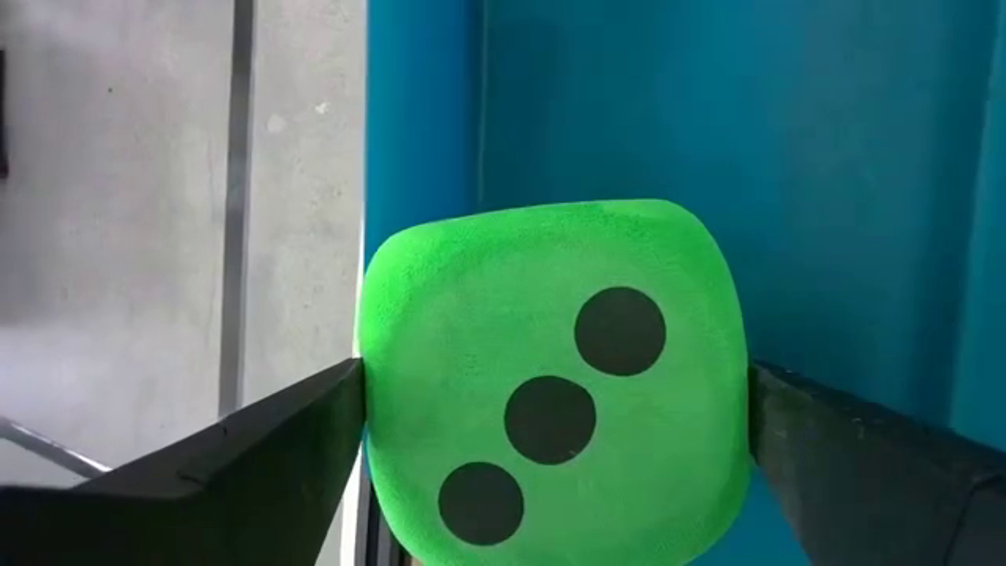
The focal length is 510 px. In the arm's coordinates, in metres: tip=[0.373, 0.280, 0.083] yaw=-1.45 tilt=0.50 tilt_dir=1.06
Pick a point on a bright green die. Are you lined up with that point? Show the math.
Bright green die: at (550, 411)
Going straight down, the gripper lands at: (554, 376)
Offset right in the picture ≈ 0.003 m
Offset up in the picture ≈ -0.004 m
Picture right, in the arm's axes = (cos(yaw), sin(yaw)) = (cos(-1.45), sin(-1.45)) = (0.121, -0.993)
Picture up, in the arm's axes = (-sin(yaw), cos(yaw)) = (0.993, 0.121)
Move = offset right · picture right + offset up · picture up = 0.003 · (0.121, -0.993) + (-0.004) · (0.993, 0.121) = (-0.004, -0.003) m
Goal = tip + move = (0.373, 0.280) + (-0.004, -0.003) = (0.369, 0.277) m
Distance to move = √((-0.004)² + (-0.003)²) = 0.005 m
Lined up (within 0.02 m)? 0.005 < 0.02, so yes
